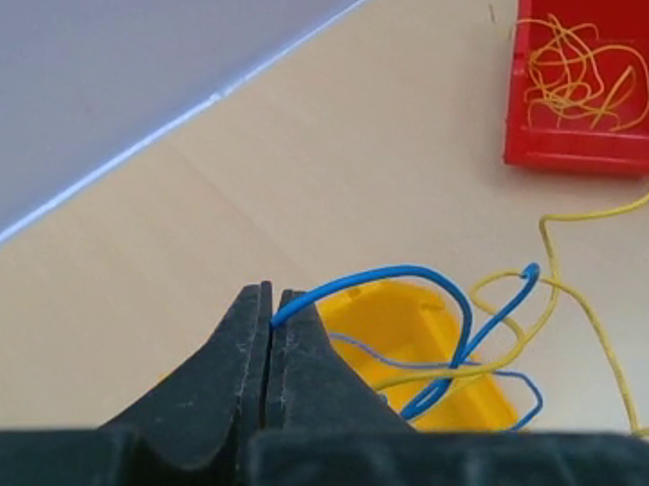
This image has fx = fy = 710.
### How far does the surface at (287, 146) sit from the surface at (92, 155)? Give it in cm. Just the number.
16.8

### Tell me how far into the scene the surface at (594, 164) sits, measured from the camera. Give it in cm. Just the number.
50.2

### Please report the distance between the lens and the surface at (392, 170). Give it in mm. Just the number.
562

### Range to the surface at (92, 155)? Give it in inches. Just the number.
23.6

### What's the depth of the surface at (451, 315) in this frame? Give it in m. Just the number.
0.446

